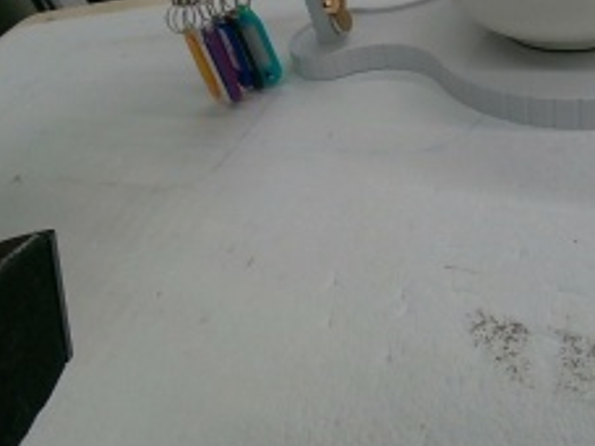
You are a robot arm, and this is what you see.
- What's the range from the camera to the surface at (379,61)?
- 32.4 centimetres
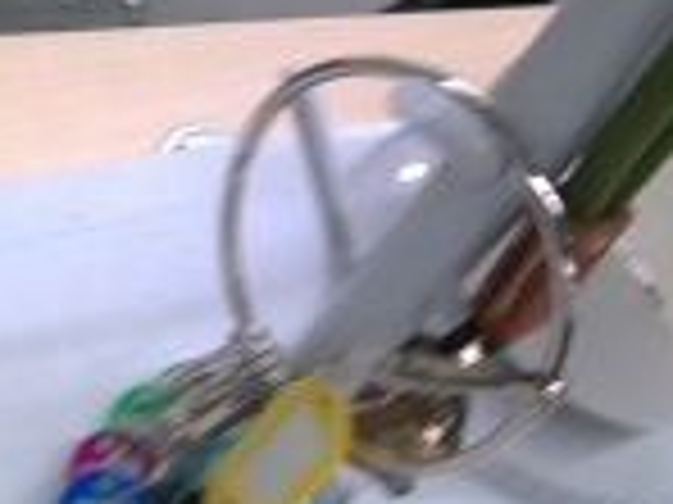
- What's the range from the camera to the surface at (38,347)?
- 27.3 centimetres
